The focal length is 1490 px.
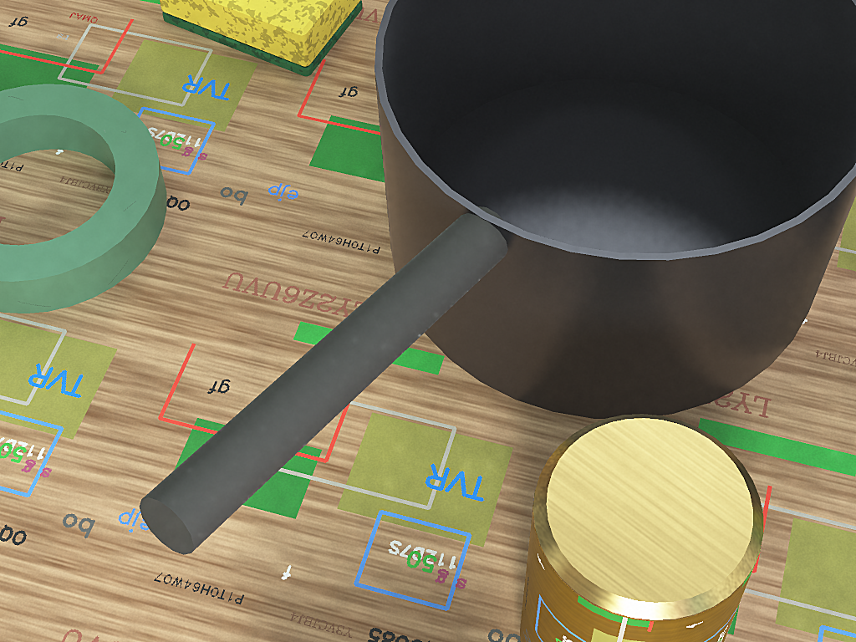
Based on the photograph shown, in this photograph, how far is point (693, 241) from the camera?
0.669 m

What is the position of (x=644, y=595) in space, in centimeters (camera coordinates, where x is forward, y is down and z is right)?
(45.8, 8.5, 6.7)

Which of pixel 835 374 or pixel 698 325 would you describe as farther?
pixel 835 374

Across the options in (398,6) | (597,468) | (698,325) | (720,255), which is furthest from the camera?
(398,6)

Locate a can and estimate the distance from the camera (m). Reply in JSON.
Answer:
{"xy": [639, 536], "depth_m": 0.470}

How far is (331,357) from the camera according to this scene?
0.484 meters

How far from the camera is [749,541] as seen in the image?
18.45 inches

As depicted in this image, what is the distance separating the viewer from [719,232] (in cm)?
67.2

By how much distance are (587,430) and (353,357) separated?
0.081 metres

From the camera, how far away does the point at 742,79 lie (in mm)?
689

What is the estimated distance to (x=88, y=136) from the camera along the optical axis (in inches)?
27.28

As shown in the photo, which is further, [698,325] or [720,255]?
[698,325]

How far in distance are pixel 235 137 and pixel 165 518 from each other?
0.307 metres

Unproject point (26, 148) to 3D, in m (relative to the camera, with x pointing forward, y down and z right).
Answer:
(0.705, -0.082, -0.191)

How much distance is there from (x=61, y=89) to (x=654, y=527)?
14.81 inches

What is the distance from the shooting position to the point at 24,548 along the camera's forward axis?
0.590 meters

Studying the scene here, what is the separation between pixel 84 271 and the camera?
25.32 inches

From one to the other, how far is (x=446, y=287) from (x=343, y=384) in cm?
5.8
